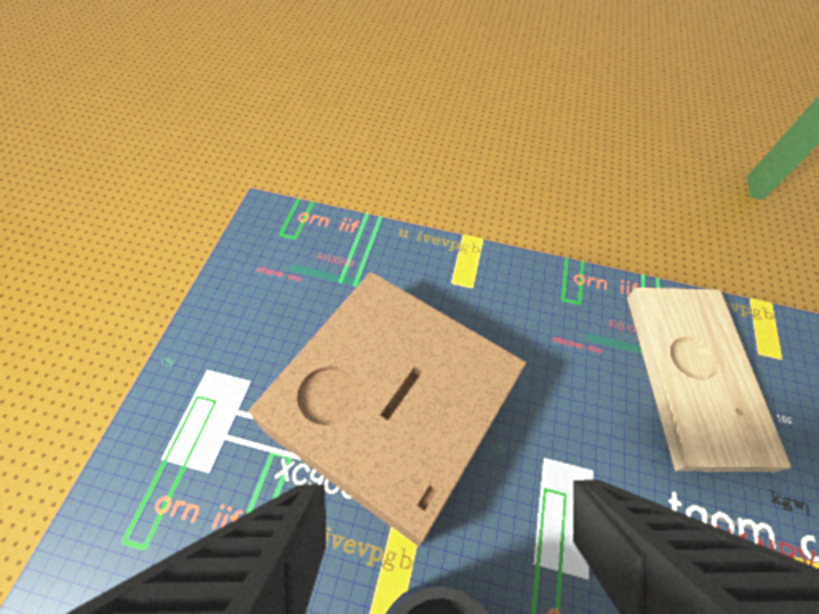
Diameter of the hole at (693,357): 3.2 cm
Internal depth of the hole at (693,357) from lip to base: 0.9 cm
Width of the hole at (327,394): 3.5 cm
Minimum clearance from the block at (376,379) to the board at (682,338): 10.0 cm
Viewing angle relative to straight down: 31 deg
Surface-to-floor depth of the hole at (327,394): 0.5 cm
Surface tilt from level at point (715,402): 0 deg
